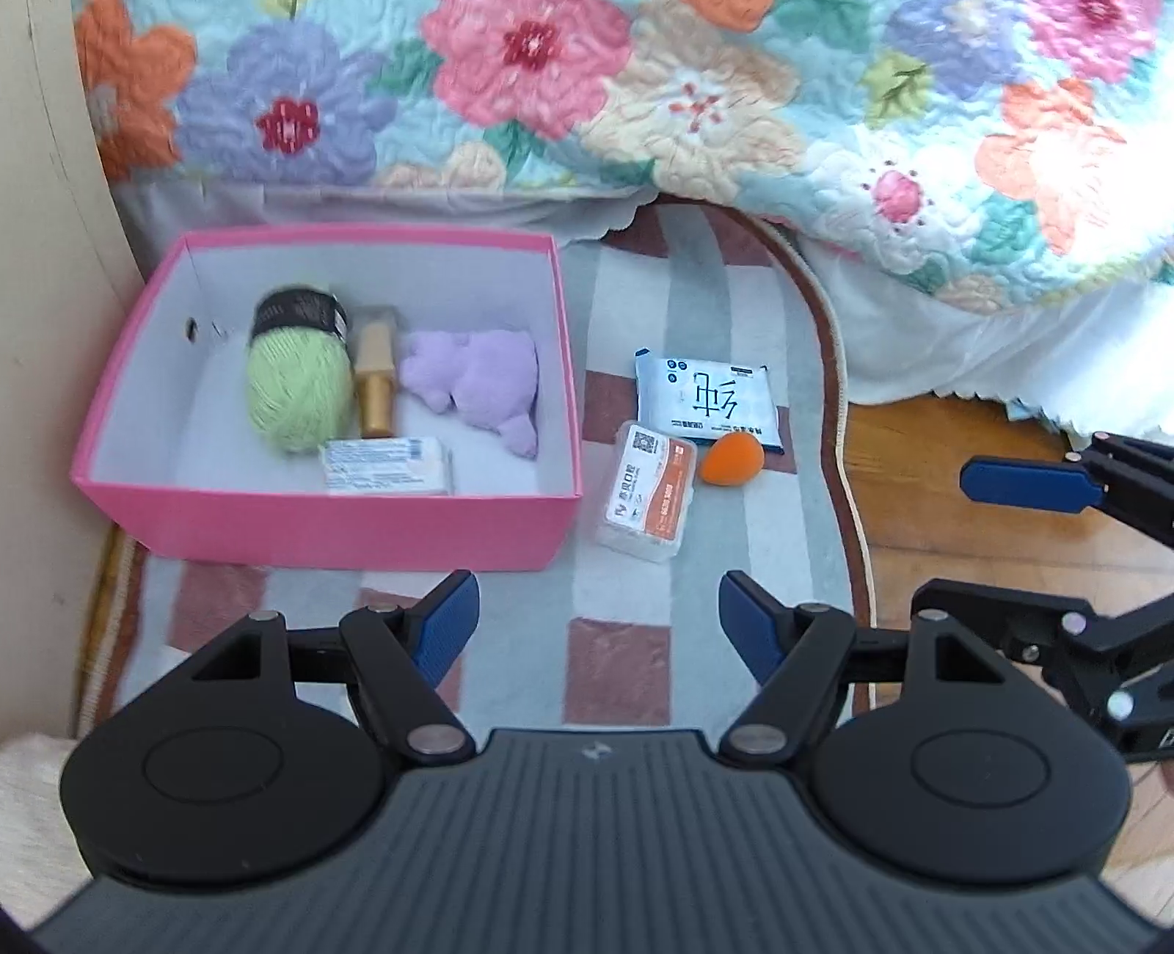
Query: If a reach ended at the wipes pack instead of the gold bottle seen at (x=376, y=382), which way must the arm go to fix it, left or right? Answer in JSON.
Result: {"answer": "left"}
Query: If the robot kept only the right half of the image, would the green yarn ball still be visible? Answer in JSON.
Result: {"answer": "no"}
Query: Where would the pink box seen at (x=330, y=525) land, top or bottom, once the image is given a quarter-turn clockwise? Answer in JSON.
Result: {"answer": "top"}
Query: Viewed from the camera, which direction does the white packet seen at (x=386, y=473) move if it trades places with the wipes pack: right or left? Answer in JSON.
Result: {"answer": "right"}
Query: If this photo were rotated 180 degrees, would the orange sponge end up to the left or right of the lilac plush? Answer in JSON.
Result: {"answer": "left"}
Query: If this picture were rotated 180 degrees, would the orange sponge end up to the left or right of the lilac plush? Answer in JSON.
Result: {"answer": "left"}
